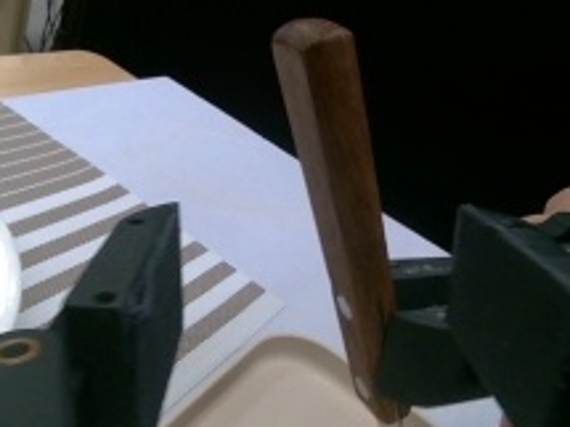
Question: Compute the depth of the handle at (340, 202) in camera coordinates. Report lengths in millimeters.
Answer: 111 millimeters

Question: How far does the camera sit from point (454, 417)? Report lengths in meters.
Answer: 0.322 meters

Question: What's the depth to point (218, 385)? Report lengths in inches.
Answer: 10.3 inches

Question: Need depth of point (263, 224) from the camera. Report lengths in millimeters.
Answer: 417 millimeters

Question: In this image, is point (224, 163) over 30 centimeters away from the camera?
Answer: yes

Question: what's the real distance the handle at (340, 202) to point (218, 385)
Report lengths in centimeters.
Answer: 17.5 centimeters

